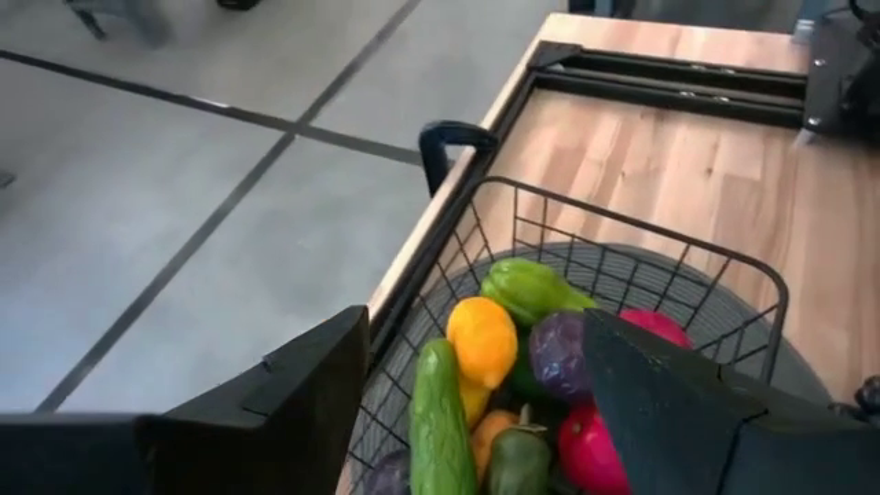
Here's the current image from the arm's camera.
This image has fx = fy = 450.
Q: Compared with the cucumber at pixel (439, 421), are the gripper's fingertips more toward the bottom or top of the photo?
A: top
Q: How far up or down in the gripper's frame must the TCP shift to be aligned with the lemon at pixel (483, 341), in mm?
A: 114 mm down
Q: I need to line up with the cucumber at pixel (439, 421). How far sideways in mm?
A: 13 mm to the left
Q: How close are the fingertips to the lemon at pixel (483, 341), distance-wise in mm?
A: 216 mm
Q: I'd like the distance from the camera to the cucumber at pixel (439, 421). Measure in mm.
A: 289 mm
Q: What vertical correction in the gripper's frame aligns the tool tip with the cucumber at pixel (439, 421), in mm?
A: 147 mm down
